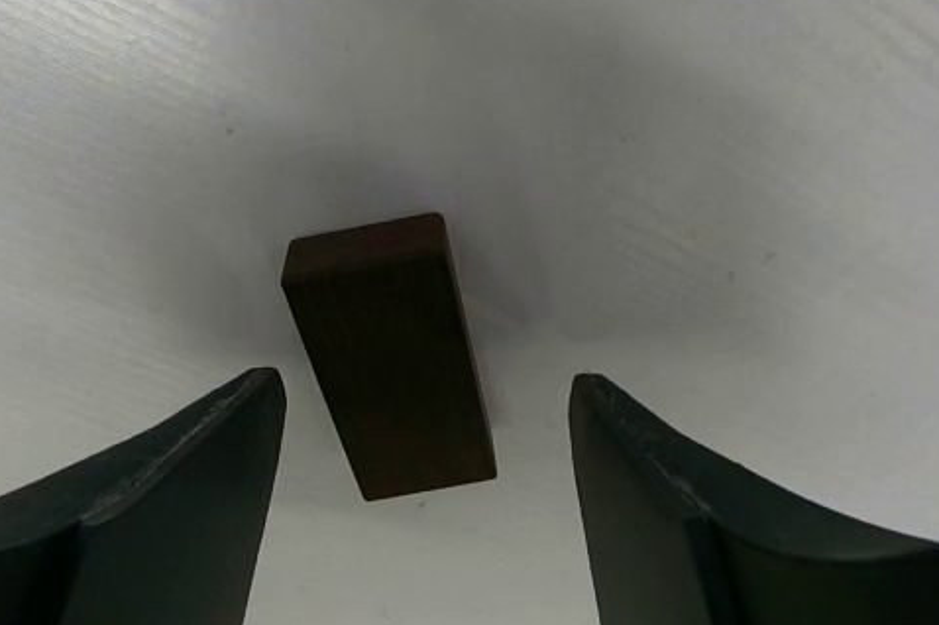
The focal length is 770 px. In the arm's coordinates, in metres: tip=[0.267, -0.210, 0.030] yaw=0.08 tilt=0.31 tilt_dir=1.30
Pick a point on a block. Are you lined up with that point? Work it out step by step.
Block: pixel (387, 356)
Going straight down, the gripper lands at: (425, 386)
Offset right in the image ≈ -0.006 m
Offset up in the image ≈ 0.009 m
Image right, in the arm's axes = (cos(yaw), sin(yaw)) = (cos(0.08), sin(0.08)) = (0.997, 0.080)
Image up, in the arm's axes = (-sin(yaw), cos(yaw)) = (-0.080, 0.997)
Move = offset right * image right + offset up * image up = -0.006 * (0.997, 0.080) + 0.009 * (-0.080, 0.997) = (-0.007, 0.008) m
New position = tip + move = (0.267, -0.210) + (-0.007, 0.008) = (0.260, -0.202) m
Length of the move = sqrt((-0.007)^2 + 0.008^2) = 0.011 m
Lined up (within 0.02 m)? 0.011 < 0.02, so yes
